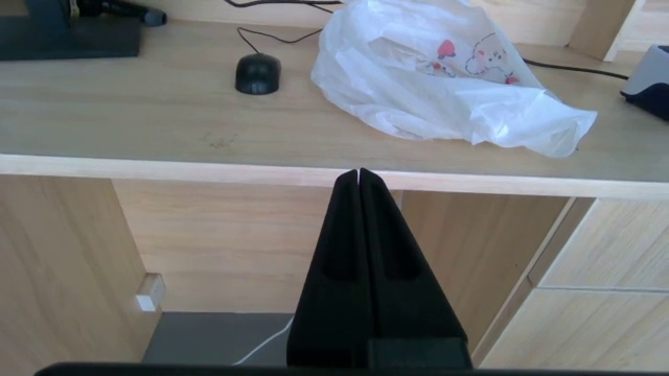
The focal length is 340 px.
How much farther from the camera is pixel (124, 225) than pixel (319, 138) (millimetres)? A rough figure will do. Leave out the unit. 597
How much farther from the camera is pixel (105, 266) than pixel (285, 147) (millimetres)? A rough figure will do. Leave out the unit. 543
How much farther from the camera is pixel (186, 236) than pixel (526, 275) (millimetres)? A rough figure will do. Leave out the unit. 582
Please tell me the depth of pixel (141, 204) as seen from the camera. (in millimetres) A rough figure will do. Leave out the unit. 883
How far are pixel (141, 204) and pixel (105, 266) from each other (millimetres)? A rough figure will do. Leave out the unit. 171
What's the as-the-crow-flies distance from pixel (186, 236) to pixel (526, 275) (millimetres)? A rough figure will do. Leave out the unit. 850
